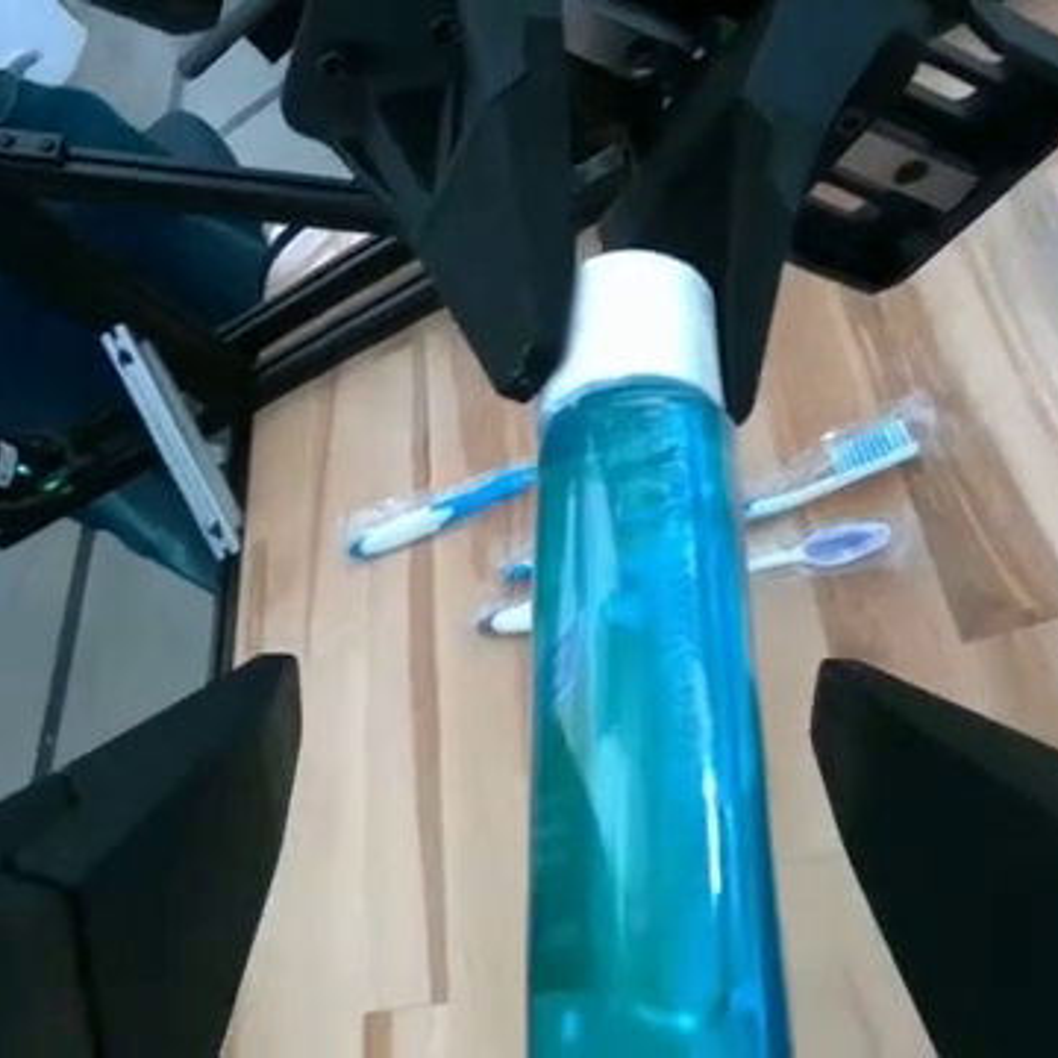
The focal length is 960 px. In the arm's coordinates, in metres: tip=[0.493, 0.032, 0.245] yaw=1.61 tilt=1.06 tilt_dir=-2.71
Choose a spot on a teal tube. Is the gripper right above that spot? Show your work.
Teal tube: at (639, 706)
Going straight down, the gripper lands at: (986, 975)
Error right in the picture ≈ 0.016 m (measured parallel to the ground, though from here the point appears left of the landing spot)
Error up in the picture ≈ -0.011 m (measured parallel to the ground, though from here the point appears above the landing spot)
Picture right, in the arm's axes = (cos(yaw), sin(yaw)) = (cos(1.61), sin(1.61)) = (-0.039, 0.999)
Picture up, in the arm's axes = (-sin(yaw), cos(yaw)) = (-0.999, -0.039)
Move = error right × picture right + error up × picture up = 0.016 × (-0.039, 0.999) + (-0.011) × (-0.999, -0.039) = (0.010, 0.016) m
New position = tip + move = (0.493, 0.032) + (0.010, 0.016) = (0.503, 0.048) m
Length of the move = √(0.010² + 0.016²) = 0.019 m
Lined up (within 0.02 m)? 0.019 < 0.02, so yes
